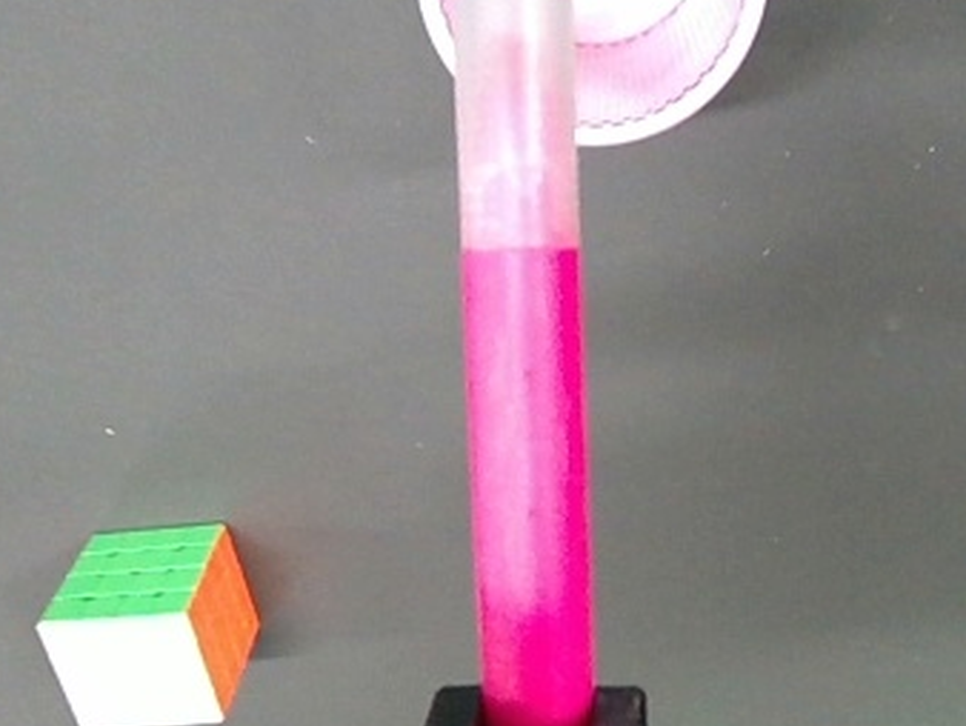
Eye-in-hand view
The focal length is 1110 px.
Of the small colourful puzzle cube at (150, 627) and the pink marker at (518, 52), the one farther from the camera is the small colourful puzzle cube.
Measured point to point, the small colourful puzzle cube at (150, 627) and the pink marker at (518, 52) are 37 centimetres apart.
To grasp the small colourful puzzle cube at (150, 627), the gripper must open about 9 centimetres.
